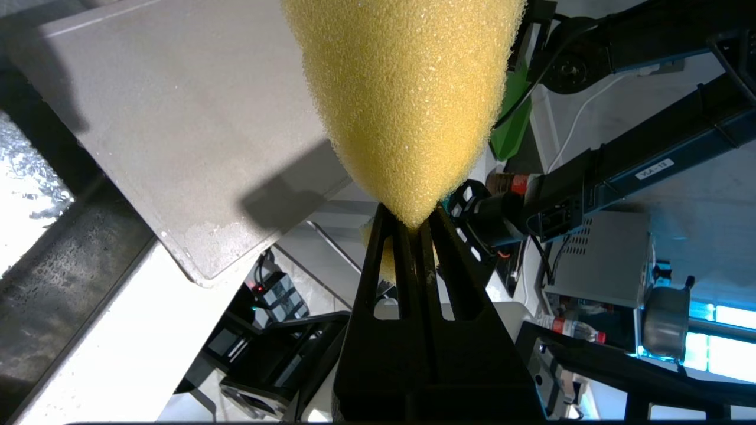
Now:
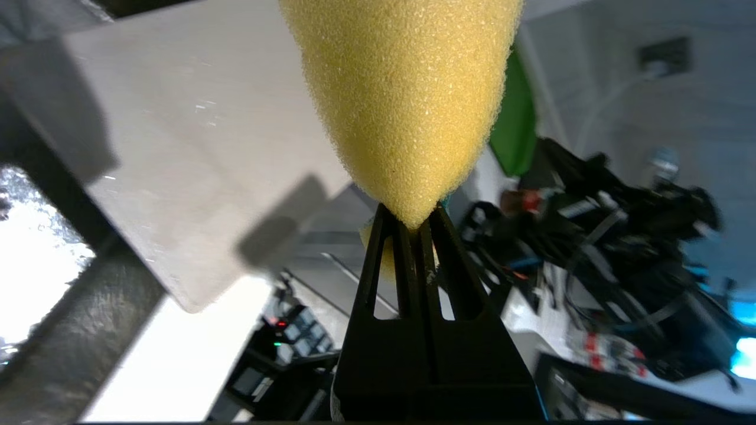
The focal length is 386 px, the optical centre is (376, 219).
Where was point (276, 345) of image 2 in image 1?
[254, 309]
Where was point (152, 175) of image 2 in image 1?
[145, 119]
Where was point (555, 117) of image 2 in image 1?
[548, 107]
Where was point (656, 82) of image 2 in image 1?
[648, 79]
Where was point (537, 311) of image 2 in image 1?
[512, 294]
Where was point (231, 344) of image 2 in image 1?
[216, 299]
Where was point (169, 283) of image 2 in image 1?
[158, 232]
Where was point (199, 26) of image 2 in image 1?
out of view
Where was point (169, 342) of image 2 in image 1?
[155, 291]
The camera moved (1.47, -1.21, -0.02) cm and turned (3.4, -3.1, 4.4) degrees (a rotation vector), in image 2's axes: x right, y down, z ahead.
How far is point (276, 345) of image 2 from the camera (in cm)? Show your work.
In image 1: (254, 309)
Lens distortion: small
Corrected for the turn = (254, 309) rotated by (-3.4, 3.1, -4.4) degrees = (283, 340)
Disparity in x = 283 - 276 = 7 px, too small to triangulate
Depth by eye ≈ 108.8 cm
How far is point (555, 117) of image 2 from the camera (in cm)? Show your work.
In image 1: (548, 107)
Lens distortion: small
Corrected for the turn = (548, 107) rotated by (-3.4, 3.1, -4.4) degrees = (562, 115)
Disparity in x = 562 - 555 = 7 px, too small to triangulate
Depth by eye ≈ 107.9 cm
